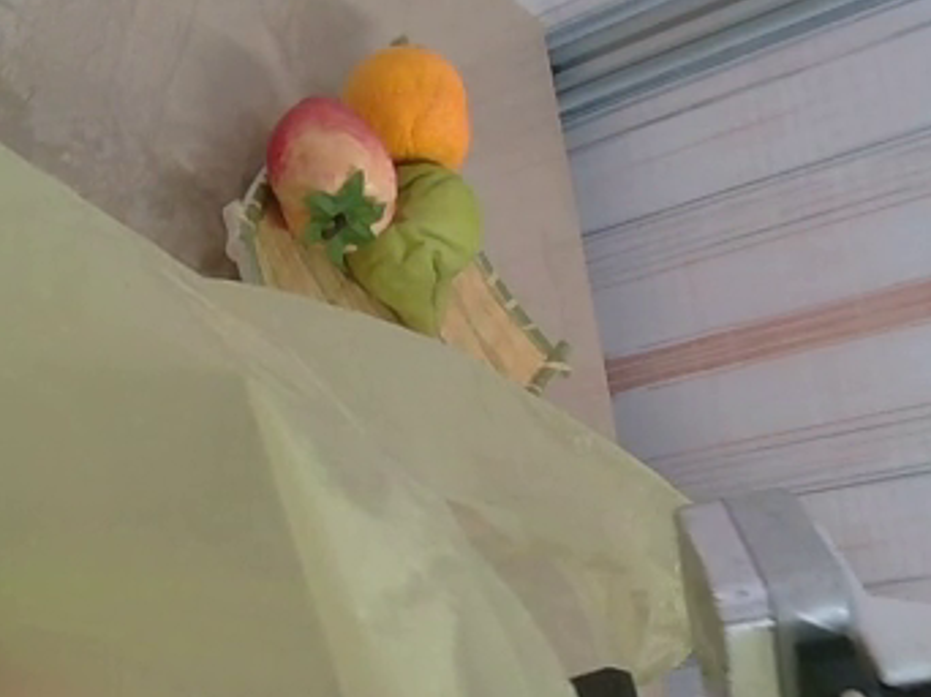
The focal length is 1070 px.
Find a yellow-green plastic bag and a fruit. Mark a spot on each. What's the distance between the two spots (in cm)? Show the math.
Yellow-green plastic bag: at (55, 581), depth: about 27.8 cm
Fruit: at (412, 93), depth: about 48.7 cm
Gap in the image plane: about 21.4 cm
Depth gap = 48.7 - 27.8 = 20.9 cm
Distance = sqrt(gap in the image plane^2 + depth gap^2) = sqrt(21.4^2 + 20.9^2) = 29.9 cm
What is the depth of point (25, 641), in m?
0.277
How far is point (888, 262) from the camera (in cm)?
75.3
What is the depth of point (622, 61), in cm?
83.5
